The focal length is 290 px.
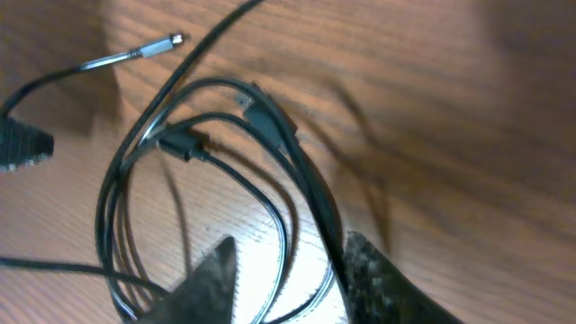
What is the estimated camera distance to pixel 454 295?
0.131 metres

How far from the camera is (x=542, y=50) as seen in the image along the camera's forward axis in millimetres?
127

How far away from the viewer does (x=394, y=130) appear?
5.62 inches

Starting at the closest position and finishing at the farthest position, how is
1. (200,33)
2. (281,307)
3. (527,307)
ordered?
(527,307)
(281,307)
(200,33)

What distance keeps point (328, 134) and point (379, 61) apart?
0.146 feet

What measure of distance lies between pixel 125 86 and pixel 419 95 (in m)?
0.181

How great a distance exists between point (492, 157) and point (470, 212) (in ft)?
0.088

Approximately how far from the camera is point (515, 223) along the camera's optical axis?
12.6cm

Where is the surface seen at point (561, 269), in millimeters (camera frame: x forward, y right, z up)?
(121, 115, -45)

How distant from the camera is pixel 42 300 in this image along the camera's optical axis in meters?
0.207

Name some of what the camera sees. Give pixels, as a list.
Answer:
- strands (297, 157)

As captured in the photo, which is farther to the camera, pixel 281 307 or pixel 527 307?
pixel 281 307

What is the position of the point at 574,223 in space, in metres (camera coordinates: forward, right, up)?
(0.120, 0.120, -0.026)

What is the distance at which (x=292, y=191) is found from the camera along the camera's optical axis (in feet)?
0.512

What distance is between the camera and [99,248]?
0.193 m

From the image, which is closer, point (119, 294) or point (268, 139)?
point (268, 139)

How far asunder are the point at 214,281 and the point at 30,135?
0.501 ft

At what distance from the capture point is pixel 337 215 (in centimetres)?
14.8
